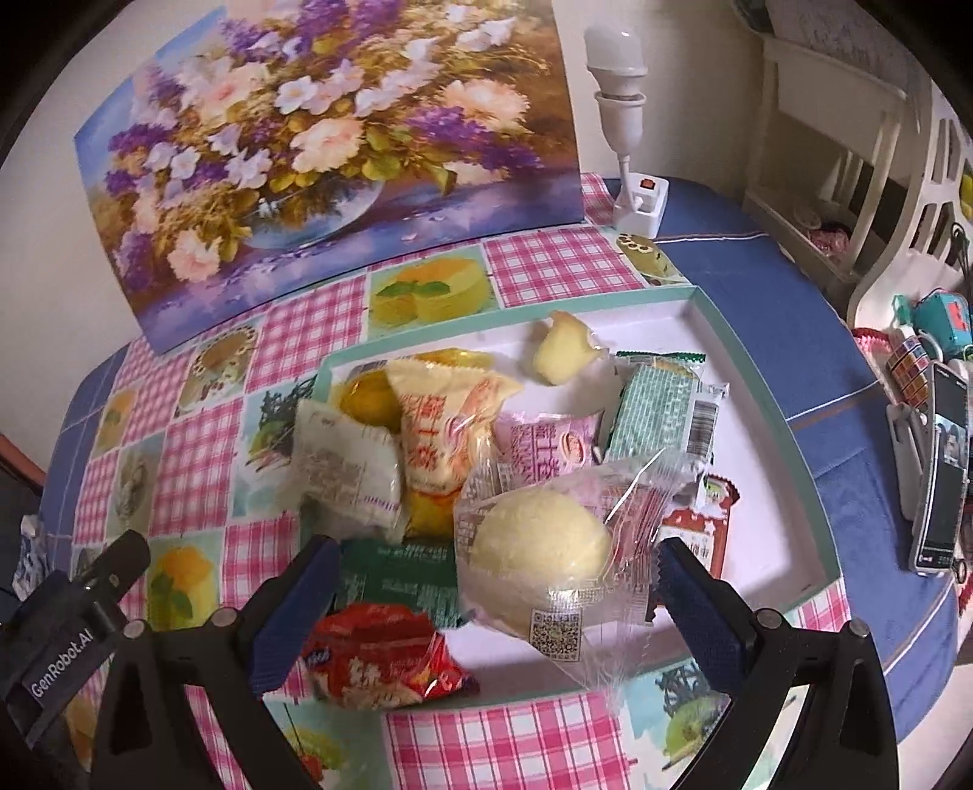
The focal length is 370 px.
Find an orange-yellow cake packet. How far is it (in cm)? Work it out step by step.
Location: (450, 407)
Endpoints: (429, 537), (455, 367)
Size in pixels = sqrt((455 - 429)^2 + (537 - 367)^2) = 172 px
Real size ≈ 8.5 cm
Distance = focal length * real size / size in pixels = 370 * 8.5 / 172 = 18.3 cm
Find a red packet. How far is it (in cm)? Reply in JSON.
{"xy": [370, 657], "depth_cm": 12.1}
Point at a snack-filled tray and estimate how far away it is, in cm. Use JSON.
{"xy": [782, 558], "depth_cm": 16.6}
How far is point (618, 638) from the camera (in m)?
0.111
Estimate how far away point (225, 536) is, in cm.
22.4
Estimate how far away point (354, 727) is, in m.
0.152
